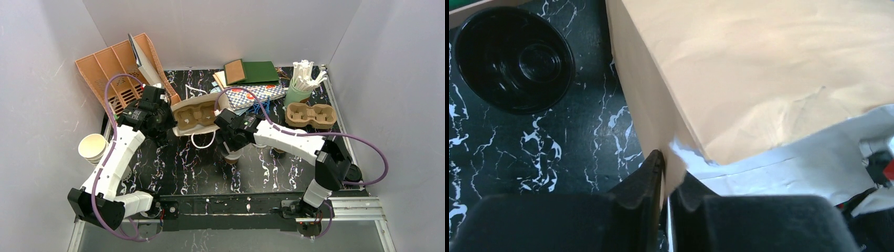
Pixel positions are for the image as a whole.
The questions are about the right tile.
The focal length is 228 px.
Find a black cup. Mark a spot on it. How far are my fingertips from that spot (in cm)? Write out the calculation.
Where the fingertips would meet: at (664, 155), depth: about 14.9 cm
Black cup: at (514, 57), depth: about 26.0 cm
Ahead = object depth - fingertip depth = 26.0 - 14.9 = 11.1 cm
Right of the fingertips: about -17.5 cm
Down from the fingertips: about -9.9 cm
Distance = sqrt(ahead^2 + right^2 + down^2) = sqrt(11.1^2 + (-17.5)^2 + (-9.9)^2) = 23.0 cm
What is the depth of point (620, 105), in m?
0.336
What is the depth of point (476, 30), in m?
0.187
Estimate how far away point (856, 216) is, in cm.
20.7
